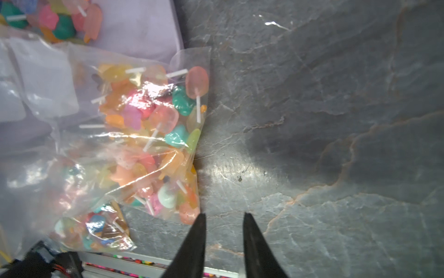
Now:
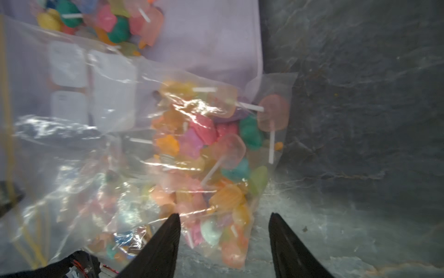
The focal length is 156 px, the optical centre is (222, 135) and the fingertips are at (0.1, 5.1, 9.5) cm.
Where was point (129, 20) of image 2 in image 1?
[72, 17]
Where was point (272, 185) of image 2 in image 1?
[210, 146]
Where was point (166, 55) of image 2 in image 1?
[110, 46]
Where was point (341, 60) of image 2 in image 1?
[239, 32]
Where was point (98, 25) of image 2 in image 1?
[42, 24]
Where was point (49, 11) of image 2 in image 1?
out of view
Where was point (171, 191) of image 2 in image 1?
[124, 162]
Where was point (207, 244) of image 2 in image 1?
[165, 209]
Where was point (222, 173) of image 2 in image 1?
[165, 140]
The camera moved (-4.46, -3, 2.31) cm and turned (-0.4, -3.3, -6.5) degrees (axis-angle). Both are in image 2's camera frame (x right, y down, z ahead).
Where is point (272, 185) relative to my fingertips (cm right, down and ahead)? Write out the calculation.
Same point in image 1: (210, 146)
Lens distortion: small
Corrected for the turn = (210, 146) rotated by (0.4, 3.3, 6.5) degrees = (218, 144)
Disparity in x = 218 - 272 = -54 px
Pixels from centre = 218 - 222 = -4 px
Depth = (focal length × move right - pixels from centre × move ahead) / disparity = (156 × (-4.46) - (-4) × 2.31) / (-54) = (-695.76 - (-9.24)) / (-54) = -686.52 / (-54) = 12.7 cm
Right of the camera ≈ 4.1 cm
Down from the camera ≈ 3.8 cm
From the fingertips = (right, down, depth) - fingertips = (4.1, 3.8, 12.7) - (0.1, 5.1, 9.5) = (4.0, -1.3, 3.2) cm
Would the fingertips close on that exact spot? no
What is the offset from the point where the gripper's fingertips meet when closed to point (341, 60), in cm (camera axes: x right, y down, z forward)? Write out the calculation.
Same point in image 1: (239, 32)
Lens distortion: small
Corrected for the turn = (239, 32) rotated by (0.4, 3.3, 6.5) degrees = (260, 33)
Disparity in x = 260 - 341 = -81 px
Pixels from centre = 260 - 222 = 38 px
Depth = (focal length × move right - pixels from centre × move ahead) / disparity = (156 × (-4.46) - 38 × 2.31) / (-81) = (-695.76 - 87.78) / (-81) = -783.54 / (-81) = 9.7 cm
Right of the camera ≈ 7.4 cm
Down from the camera ≈ -4.4 cm
From the fingertips = (right, down, depth) - fingertips = (7.4, -4.4, 9.7) - (0.1, 5.1, 9.5) = (7.3, -9.5, 0.2) cm
Would the fingertips close on that exact spot? no
